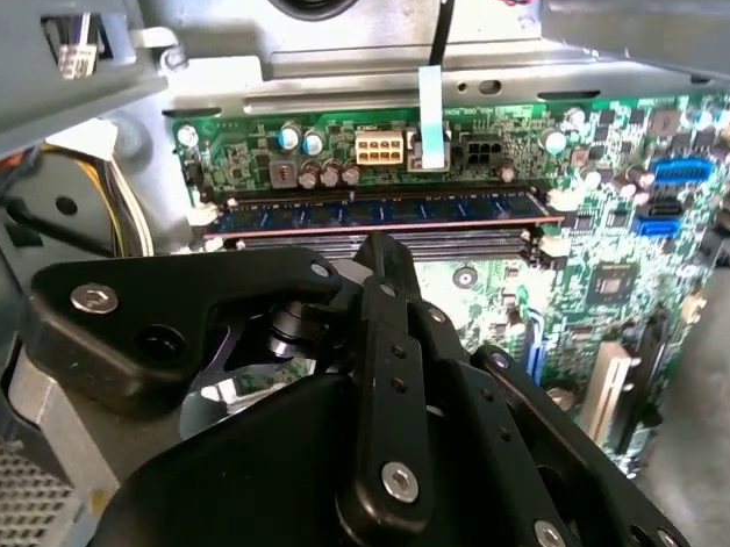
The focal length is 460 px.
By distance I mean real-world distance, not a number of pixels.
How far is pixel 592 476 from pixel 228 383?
7.37 inches

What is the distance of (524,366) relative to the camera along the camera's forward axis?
0.24m

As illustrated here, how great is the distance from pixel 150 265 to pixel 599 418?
0.840ft

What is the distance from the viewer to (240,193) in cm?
20.1

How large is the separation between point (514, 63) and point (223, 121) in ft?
0.40

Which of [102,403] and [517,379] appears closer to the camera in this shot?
[102,403]

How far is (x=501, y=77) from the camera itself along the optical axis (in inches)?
7.38

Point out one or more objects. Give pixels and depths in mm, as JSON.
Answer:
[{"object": "ram", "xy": [377, 211], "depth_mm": 181}]

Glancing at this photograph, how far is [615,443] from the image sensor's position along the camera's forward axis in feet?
0.90

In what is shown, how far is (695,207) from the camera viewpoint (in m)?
0.20

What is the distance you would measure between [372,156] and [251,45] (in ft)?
0.22

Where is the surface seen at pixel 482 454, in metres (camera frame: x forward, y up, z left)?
(0.075, -0.030, -0.019)

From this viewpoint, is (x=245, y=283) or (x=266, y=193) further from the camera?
(x=266, y=193)

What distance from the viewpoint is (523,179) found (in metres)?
0.20

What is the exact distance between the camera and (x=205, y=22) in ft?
0.60

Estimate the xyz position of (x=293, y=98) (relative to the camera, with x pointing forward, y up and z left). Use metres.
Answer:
(0.191, 0.073, 0.030)

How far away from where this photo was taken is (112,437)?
62 millimetres

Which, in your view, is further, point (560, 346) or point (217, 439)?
point (560, 346)
